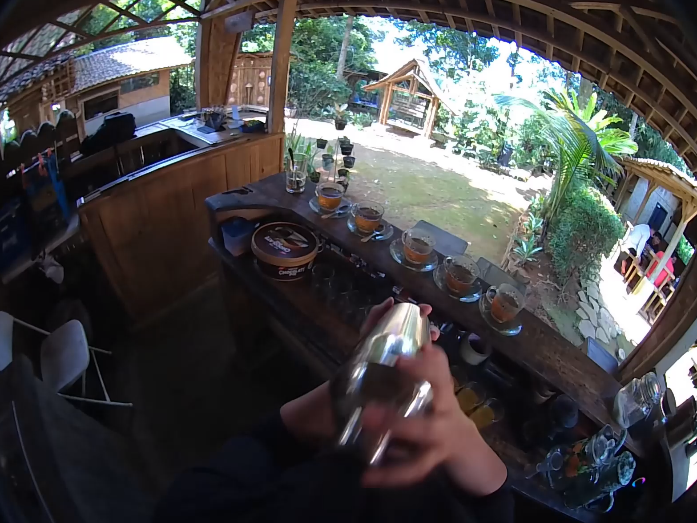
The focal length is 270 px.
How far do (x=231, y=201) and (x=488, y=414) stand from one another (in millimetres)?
957

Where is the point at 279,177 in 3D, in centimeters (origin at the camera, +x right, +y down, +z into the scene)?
(-27.1, -33.7, 103.4)

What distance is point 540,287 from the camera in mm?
2499

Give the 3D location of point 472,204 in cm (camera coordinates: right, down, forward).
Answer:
(239.3, -111.4, 481.0)

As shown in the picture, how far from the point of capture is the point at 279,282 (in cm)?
77.0

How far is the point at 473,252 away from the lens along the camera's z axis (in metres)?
3.420

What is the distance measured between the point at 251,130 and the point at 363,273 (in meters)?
1.299

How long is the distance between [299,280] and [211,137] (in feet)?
4.217

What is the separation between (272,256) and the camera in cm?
75.8

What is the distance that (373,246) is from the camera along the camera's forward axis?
76.2cm

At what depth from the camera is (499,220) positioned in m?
4.509

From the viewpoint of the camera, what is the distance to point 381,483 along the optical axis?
131 mm

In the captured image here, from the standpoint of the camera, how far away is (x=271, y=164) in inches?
64.10

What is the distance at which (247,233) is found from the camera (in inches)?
30.79

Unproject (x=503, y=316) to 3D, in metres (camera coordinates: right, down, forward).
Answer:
(0.377, 0.131, 0.577)
